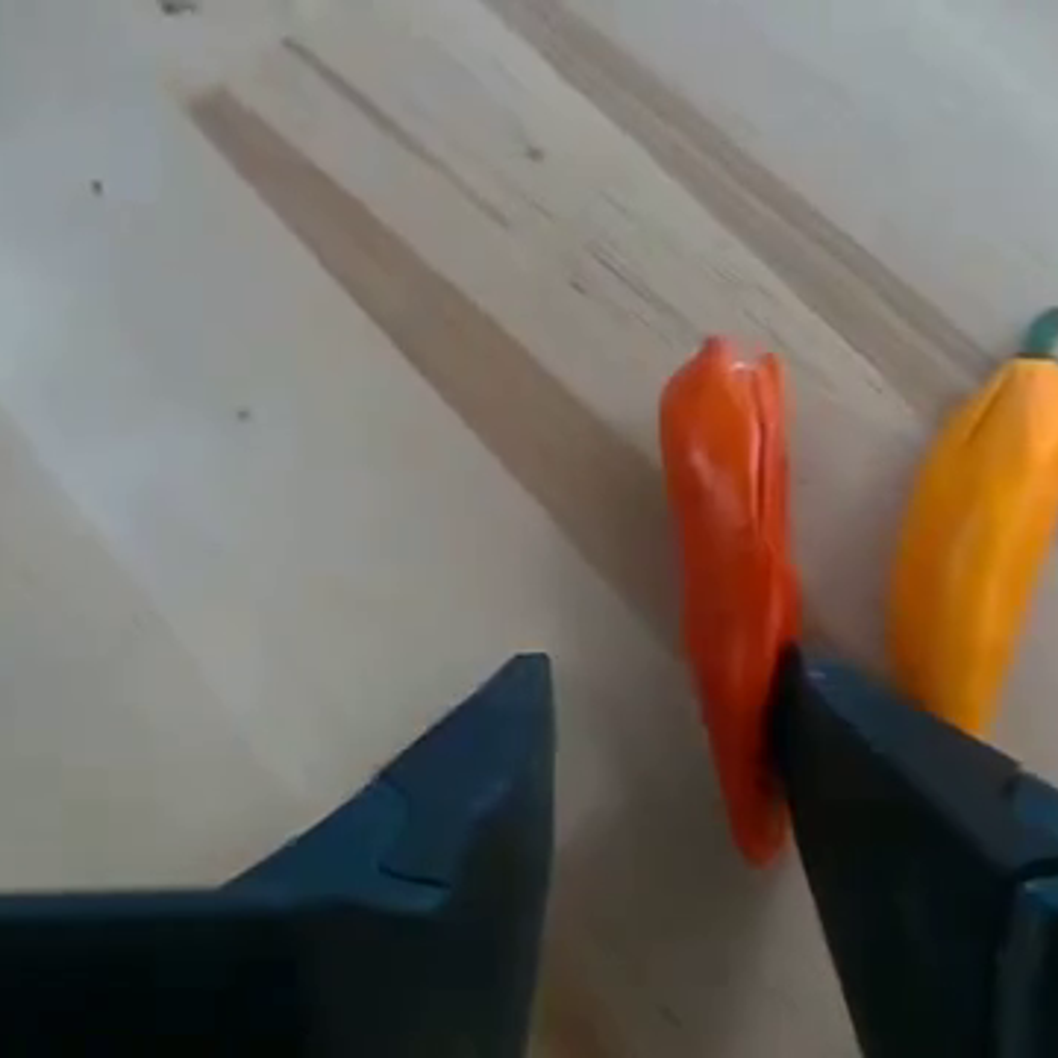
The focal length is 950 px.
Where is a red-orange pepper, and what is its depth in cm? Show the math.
Location: (727, 401)
Edges: (718, 338), (752, 863)
Size in pixels = √((752 − 718)² + (863 − 338)²) = 526 px
Physical size ≈ 5.8 cm
Distance = focal length × physical size / size in pixels = 950 × 5.8 / 526 = 10.5 cm
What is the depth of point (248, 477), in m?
0.12
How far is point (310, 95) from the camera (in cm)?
13.4
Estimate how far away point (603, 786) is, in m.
0.11
